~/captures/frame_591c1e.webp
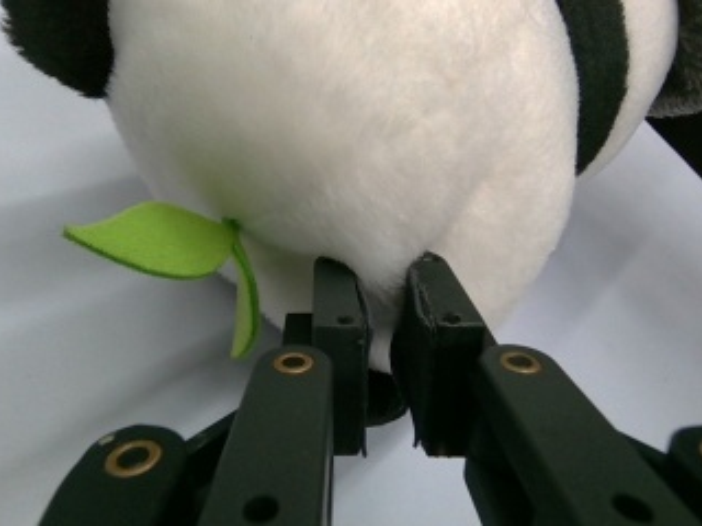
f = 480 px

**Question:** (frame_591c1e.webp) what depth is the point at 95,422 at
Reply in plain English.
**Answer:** Approximately 119 millimetres.

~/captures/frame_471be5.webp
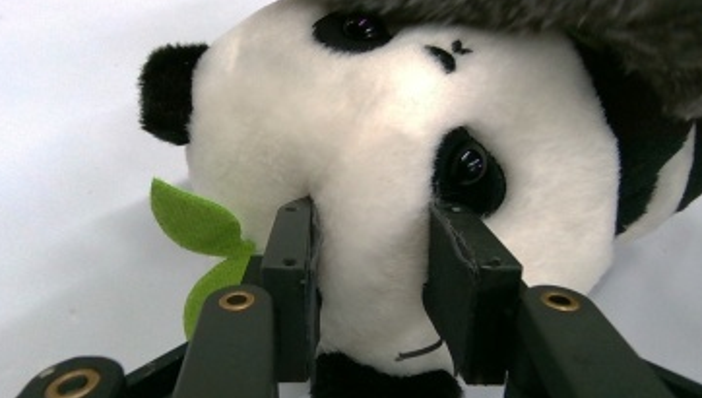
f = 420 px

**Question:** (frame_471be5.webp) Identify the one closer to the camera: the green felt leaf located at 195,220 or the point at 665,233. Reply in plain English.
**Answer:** The nearer one is the green felt leaf located at 195,220.

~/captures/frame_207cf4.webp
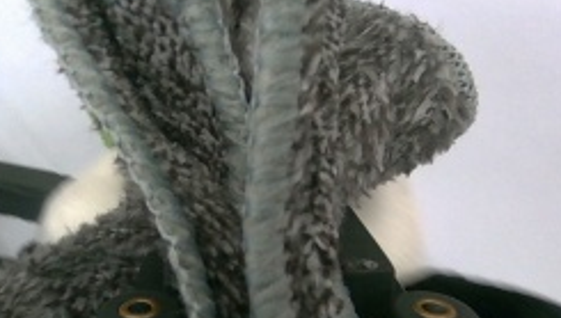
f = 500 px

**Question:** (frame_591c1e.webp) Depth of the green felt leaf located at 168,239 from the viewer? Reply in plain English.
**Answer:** Roughly 86 millimetres.

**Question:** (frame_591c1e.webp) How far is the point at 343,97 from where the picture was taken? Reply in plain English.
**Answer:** It's 90 millimetres away.

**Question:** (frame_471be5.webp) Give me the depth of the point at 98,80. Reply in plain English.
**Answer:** Somewhere near 191 millimetres.

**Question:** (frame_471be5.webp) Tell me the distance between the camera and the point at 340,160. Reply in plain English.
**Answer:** Somewhere near 107 millimetres.

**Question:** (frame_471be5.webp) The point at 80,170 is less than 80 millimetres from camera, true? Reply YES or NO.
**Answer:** NO

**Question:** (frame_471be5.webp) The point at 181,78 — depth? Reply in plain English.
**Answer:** The point at 181,78 sits about 109 millimetres away.

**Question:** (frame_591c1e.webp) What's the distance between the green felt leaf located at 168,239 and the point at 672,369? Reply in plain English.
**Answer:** Just about 274 millimetres.

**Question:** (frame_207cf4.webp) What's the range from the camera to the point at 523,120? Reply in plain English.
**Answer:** Close to 209 millimetres.

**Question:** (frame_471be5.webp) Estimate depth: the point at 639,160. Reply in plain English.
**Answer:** 128 millimetres.

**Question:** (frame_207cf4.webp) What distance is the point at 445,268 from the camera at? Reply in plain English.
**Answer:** It's about 198 millimetres away.

